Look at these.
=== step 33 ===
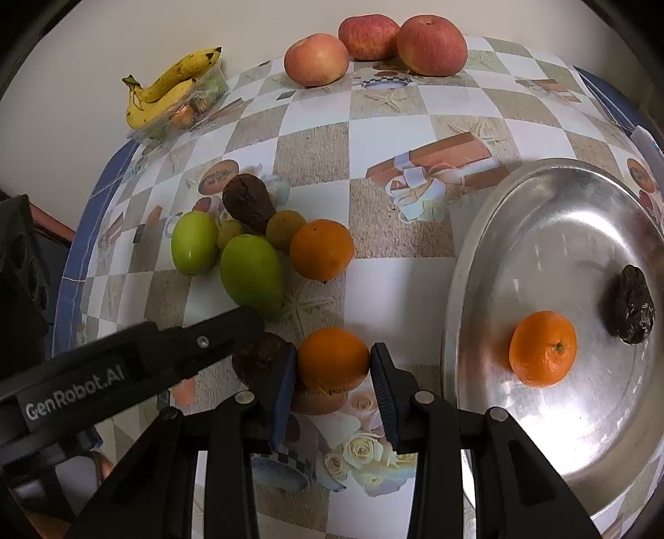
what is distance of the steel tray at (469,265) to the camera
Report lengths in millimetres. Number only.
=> 102
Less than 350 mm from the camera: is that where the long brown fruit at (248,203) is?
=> Yes.
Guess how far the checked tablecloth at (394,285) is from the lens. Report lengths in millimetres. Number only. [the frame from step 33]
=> 142
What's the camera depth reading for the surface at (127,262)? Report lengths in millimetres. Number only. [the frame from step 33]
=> 238
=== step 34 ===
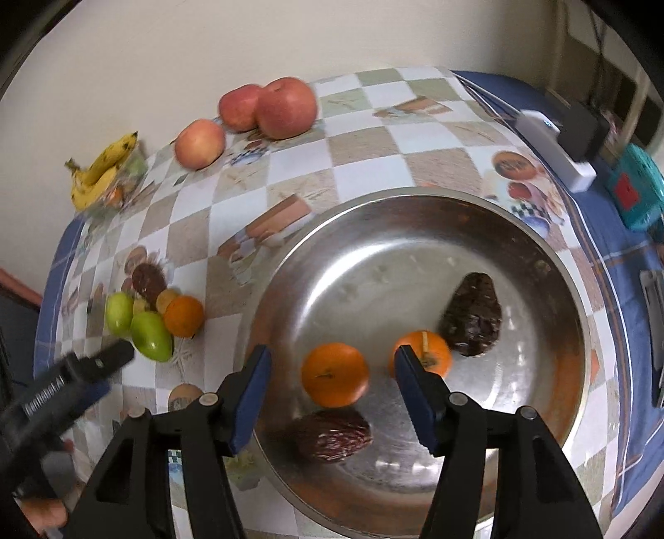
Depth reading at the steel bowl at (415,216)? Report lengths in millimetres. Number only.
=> 171
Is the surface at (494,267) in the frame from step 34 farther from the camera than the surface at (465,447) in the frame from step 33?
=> Yes.
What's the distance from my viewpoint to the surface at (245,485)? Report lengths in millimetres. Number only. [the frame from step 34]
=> 140
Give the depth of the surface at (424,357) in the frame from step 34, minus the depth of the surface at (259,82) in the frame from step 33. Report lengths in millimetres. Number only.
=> -148
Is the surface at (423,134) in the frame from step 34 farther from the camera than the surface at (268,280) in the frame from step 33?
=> Yes.
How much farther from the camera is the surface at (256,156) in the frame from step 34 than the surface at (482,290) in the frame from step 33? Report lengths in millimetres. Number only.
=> 149
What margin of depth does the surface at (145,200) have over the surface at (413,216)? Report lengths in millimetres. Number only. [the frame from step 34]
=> 131
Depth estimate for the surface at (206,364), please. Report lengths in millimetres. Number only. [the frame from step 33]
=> 93
